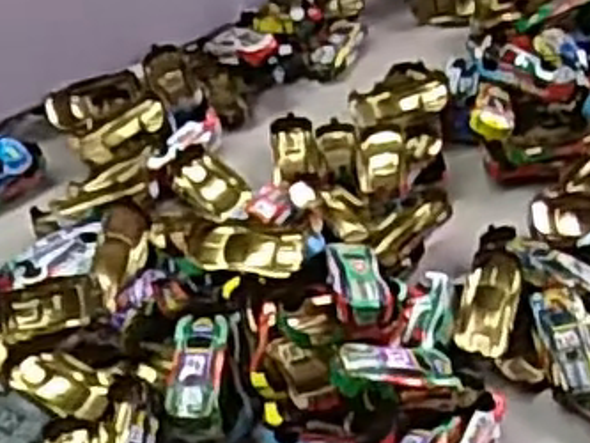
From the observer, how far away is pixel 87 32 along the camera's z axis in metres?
1.35

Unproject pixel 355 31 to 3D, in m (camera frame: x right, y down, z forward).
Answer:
(0.043, -0.133, 0.745)

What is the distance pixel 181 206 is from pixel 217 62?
142 mm

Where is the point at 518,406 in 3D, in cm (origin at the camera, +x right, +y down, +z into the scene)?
(11.2, 9.2, 52.6)

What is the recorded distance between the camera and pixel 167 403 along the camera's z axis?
518 mm

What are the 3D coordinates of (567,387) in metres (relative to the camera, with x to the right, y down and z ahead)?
(0.136, 0.082, 0.523)

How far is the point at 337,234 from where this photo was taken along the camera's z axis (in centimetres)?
60.5

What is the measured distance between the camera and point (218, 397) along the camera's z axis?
1.701 ft

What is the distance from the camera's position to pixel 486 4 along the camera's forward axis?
772 millimetres

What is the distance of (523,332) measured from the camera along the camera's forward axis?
1.805 feet

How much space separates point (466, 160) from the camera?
65.7 cm

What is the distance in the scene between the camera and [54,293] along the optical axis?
0.57 meters

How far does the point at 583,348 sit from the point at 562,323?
0.02 metres

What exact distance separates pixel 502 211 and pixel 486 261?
76mm

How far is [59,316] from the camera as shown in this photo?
563mm
